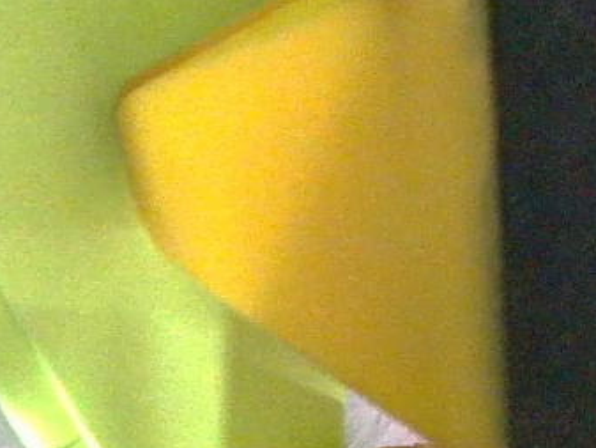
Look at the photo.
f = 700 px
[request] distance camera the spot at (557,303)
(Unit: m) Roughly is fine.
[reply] The spot at (557,303) lies at roughly 0.04 metres from the camera.
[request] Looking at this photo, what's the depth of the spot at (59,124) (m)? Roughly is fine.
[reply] The distance from the camera to the spot at (59,124) is 0.06 metres.
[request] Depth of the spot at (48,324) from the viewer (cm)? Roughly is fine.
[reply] Along the camera's viewing axis, the spot at (48,324) is 7 centimetres out.
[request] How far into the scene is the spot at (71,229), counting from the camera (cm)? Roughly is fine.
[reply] The range from the camera to the spot at (71,229) is 7 centimetres.
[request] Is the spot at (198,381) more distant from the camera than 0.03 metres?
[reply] Yes
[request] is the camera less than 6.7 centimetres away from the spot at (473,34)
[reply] Yes
